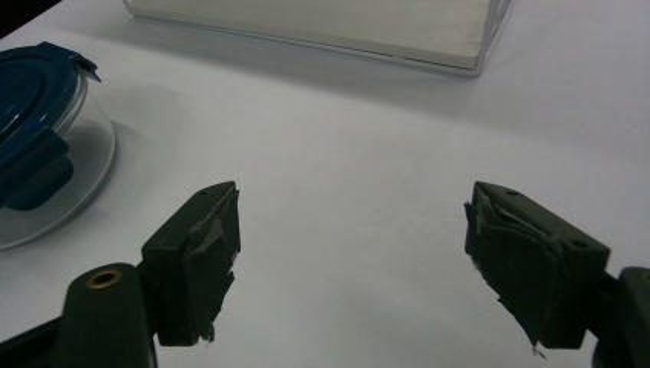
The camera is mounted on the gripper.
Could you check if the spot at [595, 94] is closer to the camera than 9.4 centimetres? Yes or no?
No

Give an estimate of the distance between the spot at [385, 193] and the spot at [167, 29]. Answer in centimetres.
30.8 centimetres

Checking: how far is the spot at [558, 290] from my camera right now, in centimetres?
6.7 centimetres

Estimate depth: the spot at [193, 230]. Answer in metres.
0.073 metres

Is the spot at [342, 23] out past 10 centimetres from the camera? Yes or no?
Yes

